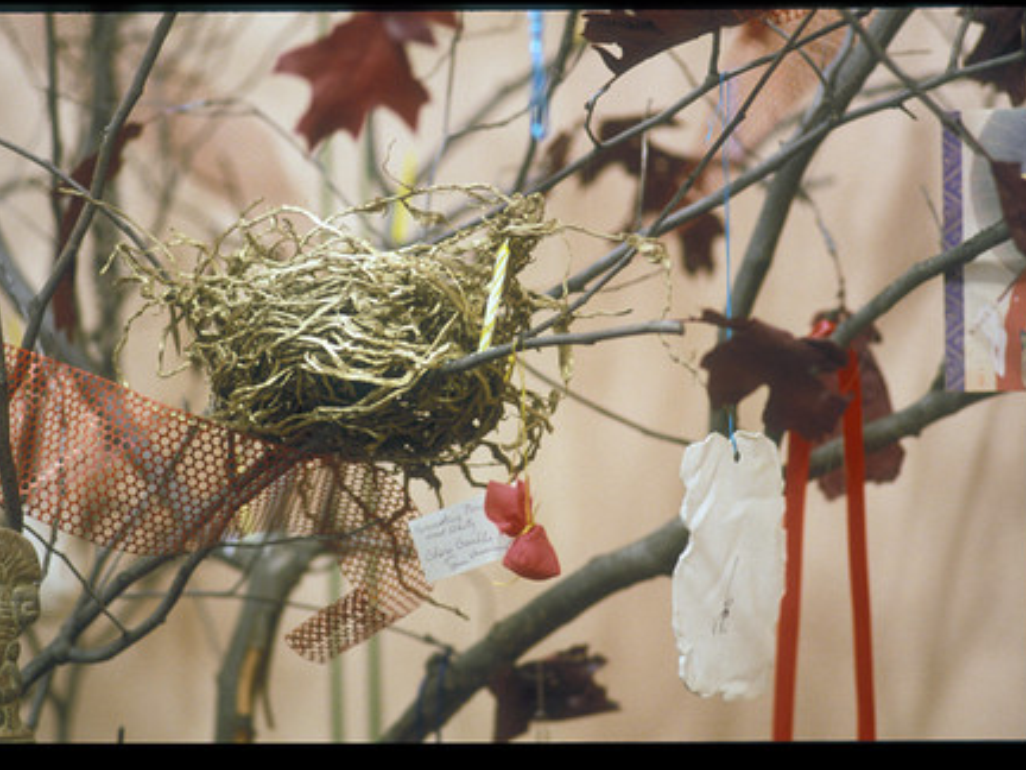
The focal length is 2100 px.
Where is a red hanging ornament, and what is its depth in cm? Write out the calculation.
Pixel: (521, 531)
Edges: (495, 481), (542, 578)
Size in pixels = sqrt((542 - 495)^2 + (578 - 481)^2) = 108 px
Physical size ≈ 4.0 cm
Distance = focal length * physical size / size in pixels = 2100 * 4.0 / 108 = 77.8 cm
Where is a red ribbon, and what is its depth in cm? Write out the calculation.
Pixel: (853, 559)
Edges: (787, 740), (830, 326)
Size in pixels = sqrt((830 - 787)^2 + (740 - 326)^2) = 416 px
Physical size ≈ 16.2 cm
Distance = focal length * physical size / size in pixels = 2100 * 16.2 / 416 = 81.8 cm
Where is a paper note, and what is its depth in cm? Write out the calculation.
Pixel: (991, 272)
Edges: (984, 110), (989, 390)
Size in pixels = sqrt((989 - 984)^2 + (390 - 110)^2) = 280 px
Physical size ≈ 11.4 cm
Distance = focal length * physical size / size in pixels = 2100 * 11.4 / 280 = 85.5 cm
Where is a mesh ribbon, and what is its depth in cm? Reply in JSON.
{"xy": [179, 483], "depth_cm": 78.9}
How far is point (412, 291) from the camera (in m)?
0.741
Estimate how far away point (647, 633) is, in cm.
85.9
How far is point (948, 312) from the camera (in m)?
0.853
